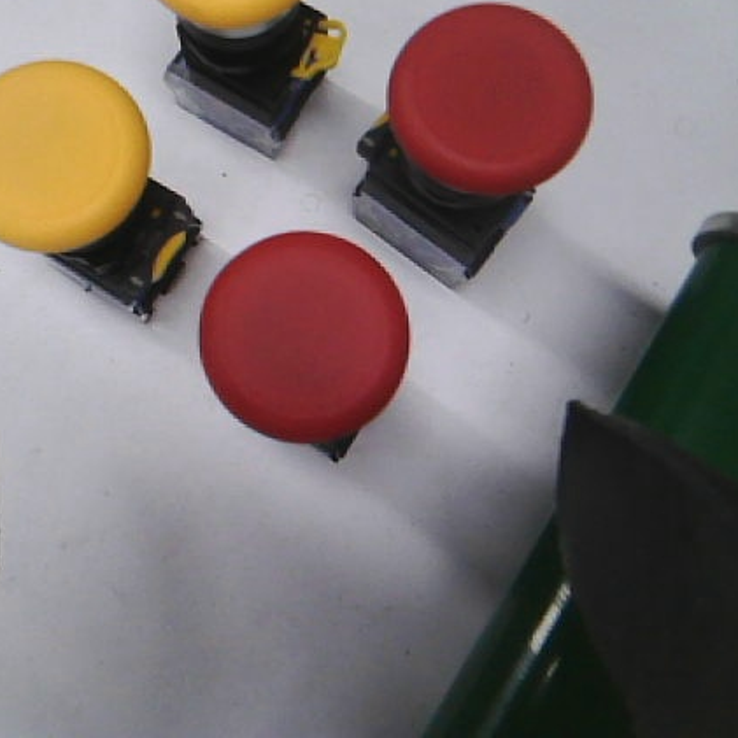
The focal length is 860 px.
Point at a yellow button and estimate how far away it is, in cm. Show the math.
Pixel: (51, 142)
Opposite edges: (50, 62), (50, 251)
Span in pixels = 251 - 62 = 189 px
True span ~ 3.7 cm
Distance = focal length * true span / span in pixels = 860 * 3.7 / 189 = 16.8 cm
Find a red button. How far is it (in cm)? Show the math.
Pixel: (304, 318)
Opposite edges: (230, 262), (378, 411)
Span in pixels = sqrt((378 - 230)**2 + (411 - 262)**2) = 210 px
True span ~ 3.8 cm
Distance = focal length * true span / span in pixels = 860 * 3.8 / 210 = 15.6 cm
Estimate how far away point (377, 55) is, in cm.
24.8
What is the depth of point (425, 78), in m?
0.164
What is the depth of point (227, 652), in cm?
21.1
